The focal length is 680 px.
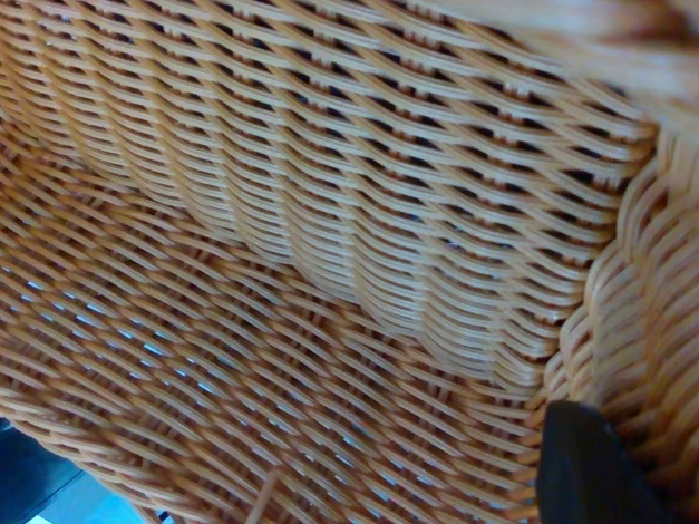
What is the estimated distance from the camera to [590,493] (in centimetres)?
9.2

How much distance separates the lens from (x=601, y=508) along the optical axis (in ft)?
0.29

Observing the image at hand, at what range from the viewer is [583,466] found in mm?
99

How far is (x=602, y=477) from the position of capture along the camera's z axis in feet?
0.32
